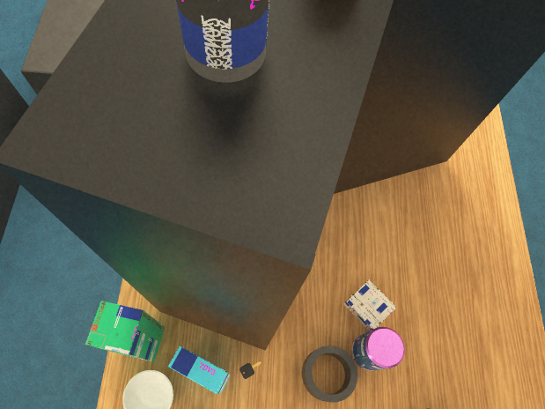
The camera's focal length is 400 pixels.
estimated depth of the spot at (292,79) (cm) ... 33.6
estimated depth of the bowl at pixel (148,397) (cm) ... 77.2
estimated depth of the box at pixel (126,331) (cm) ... 63.6
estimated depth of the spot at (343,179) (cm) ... 92.9
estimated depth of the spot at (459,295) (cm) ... 90.6
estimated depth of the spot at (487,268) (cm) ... 93.8
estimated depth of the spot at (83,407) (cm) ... 139.2
